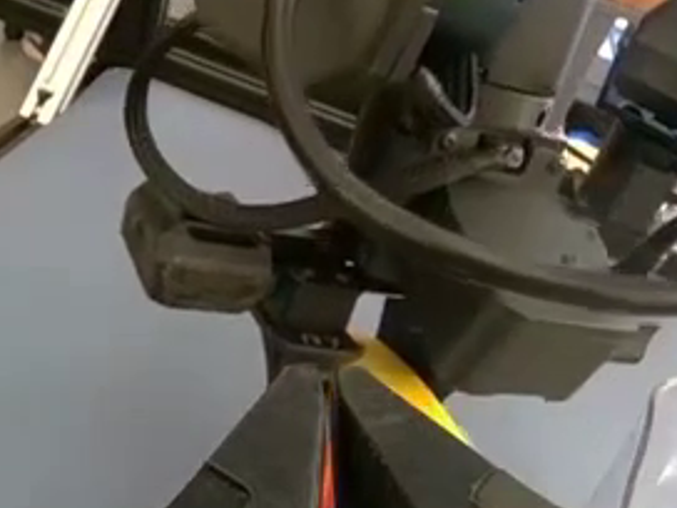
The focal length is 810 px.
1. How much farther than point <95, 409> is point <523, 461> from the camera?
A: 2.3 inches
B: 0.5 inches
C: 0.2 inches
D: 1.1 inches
A
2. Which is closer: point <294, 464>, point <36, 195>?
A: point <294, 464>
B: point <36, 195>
A
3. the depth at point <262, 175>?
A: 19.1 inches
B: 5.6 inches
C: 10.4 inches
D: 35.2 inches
A
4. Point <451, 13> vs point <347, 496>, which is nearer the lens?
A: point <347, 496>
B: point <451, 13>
A
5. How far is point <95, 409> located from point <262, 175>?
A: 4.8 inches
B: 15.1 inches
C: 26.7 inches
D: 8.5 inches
D
